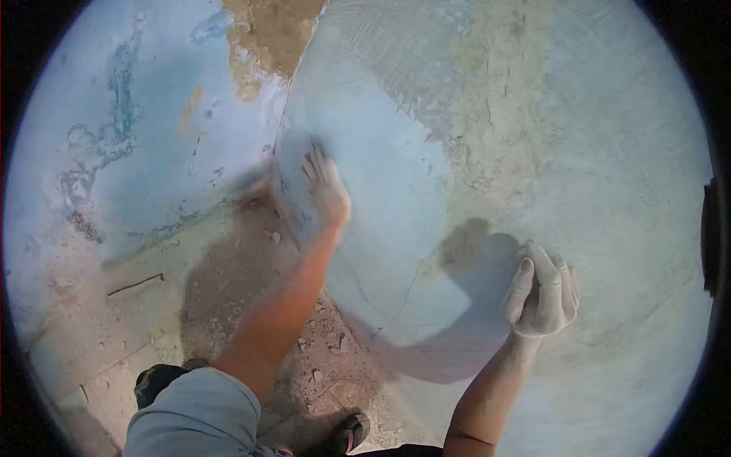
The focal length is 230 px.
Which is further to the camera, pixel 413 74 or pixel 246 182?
pixel 246 182

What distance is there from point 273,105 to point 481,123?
1.387 ft

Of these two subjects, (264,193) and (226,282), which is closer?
(226,282)

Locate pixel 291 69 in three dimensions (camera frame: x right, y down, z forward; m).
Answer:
(-0.142, -0.335, 0.362)

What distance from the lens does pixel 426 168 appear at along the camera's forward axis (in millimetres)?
295

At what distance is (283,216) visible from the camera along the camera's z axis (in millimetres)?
702

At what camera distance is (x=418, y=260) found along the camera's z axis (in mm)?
373

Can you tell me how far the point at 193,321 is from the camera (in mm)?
504

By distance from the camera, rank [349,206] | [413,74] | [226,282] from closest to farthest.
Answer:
[413,74] → [349,206] → [226,282]

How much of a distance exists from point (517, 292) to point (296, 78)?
50.9cm

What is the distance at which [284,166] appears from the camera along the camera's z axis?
1.880ft

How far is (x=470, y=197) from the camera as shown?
26.5cm

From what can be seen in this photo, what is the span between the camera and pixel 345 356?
68.0 cm

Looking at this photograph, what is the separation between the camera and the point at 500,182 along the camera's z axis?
0.229 metres

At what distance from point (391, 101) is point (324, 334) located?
65.1cm

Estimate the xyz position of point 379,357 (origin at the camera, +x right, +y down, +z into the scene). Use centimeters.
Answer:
(4.9, 35.8, 63.6)

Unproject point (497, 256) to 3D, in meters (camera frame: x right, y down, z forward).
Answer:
(0.173, 0.024, 0.266)

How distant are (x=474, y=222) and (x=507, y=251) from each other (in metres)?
0.058

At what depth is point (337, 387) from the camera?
0.623m

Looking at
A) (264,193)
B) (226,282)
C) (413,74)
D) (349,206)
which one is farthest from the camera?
(264,193)

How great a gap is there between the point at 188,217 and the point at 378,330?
0.649 m

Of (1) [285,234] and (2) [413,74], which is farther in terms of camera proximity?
(1) [285,234]

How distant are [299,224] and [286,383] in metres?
0.479
